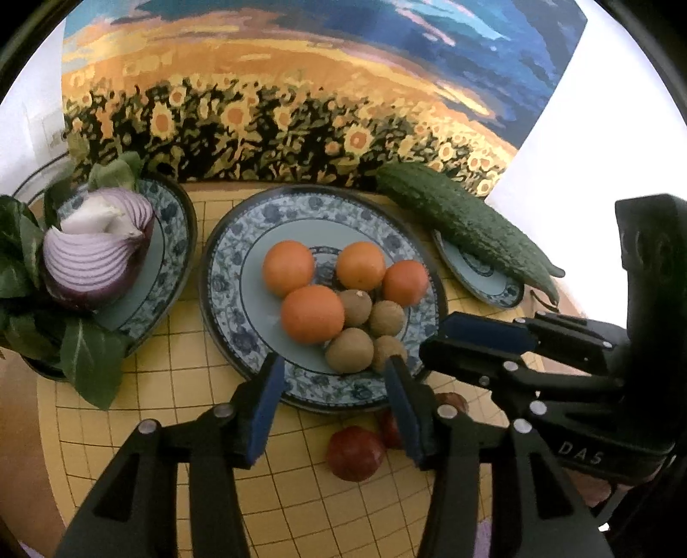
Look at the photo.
Looking at pixel (482,141) and pixel (349,304), what sits nearer the lens is pixel (349,304).
In this photo, of pixel (478,426) and pixel (376,487), the one closer to the camera is pixel (478,426).
Pixel (390,336) lies at roughly fifteen centimetres from the camera.
Seen from the camera, pixel (372,405) lies at a depth of fourteen centimetres.
The depth of pixel (429,239) is twenty-five centimetres.
The Euclidean distance from pixel (429,239) to pixel (372,405) measures eighteen centimetres.
